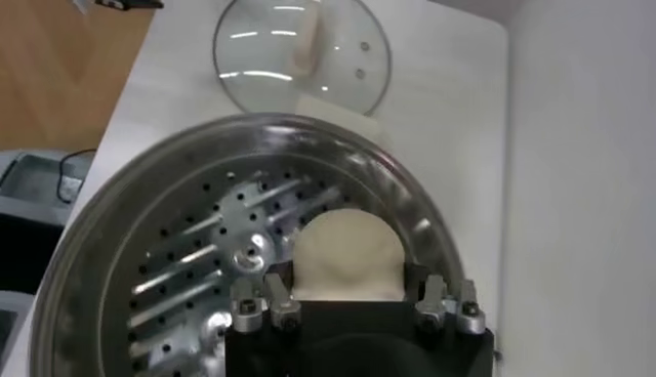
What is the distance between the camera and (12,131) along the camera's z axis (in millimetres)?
1158

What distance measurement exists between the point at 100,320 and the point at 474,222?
47.5 cm

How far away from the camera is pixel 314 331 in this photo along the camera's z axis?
0.478 feet

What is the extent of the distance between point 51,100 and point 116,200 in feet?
4.333

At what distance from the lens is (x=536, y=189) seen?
479 millimetres

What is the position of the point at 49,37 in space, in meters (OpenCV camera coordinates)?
(-1.062, -0.574, 1.254)

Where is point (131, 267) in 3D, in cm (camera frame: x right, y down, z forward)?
(-17.5, 6.8, 29.1)

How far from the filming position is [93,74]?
1247 millimetres

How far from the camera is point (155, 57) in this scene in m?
0.500

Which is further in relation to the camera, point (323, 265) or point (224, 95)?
point (224, 95)

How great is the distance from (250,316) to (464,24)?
25.45 inches

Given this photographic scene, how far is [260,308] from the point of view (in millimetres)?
148

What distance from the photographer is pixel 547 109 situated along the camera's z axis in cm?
49.4

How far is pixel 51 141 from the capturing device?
1.167m

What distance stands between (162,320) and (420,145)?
417mm

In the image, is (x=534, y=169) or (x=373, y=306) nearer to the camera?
(x=373, y=306)

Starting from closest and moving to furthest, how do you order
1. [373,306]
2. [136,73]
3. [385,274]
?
[373,306] < [385,274] < [136,73]

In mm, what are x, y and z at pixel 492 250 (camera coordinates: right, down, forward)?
(243, 91, 505)

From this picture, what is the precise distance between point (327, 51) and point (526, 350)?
0.513 metres

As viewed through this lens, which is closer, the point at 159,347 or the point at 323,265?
the point at 323,265

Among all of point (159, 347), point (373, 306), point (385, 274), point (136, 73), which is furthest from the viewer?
point (136, 73)

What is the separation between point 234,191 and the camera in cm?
32.2

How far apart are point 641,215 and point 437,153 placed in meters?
0.259
